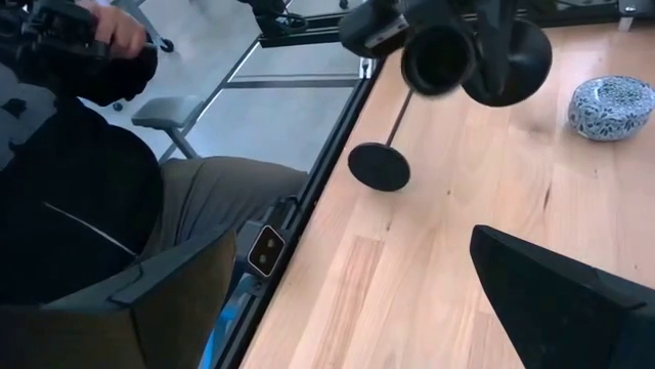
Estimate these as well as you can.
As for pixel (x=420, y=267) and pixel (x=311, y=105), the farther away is pixel (x=311, y=105).
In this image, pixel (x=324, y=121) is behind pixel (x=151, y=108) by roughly 892 mm.
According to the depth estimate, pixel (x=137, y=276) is 69 mm from the camera.
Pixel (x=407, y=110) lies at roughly 443 mm from the camera.
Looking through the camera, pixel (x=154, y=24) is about 3563 mm away.
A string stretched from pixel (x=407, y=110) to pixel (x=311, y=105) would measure 1480 mm.
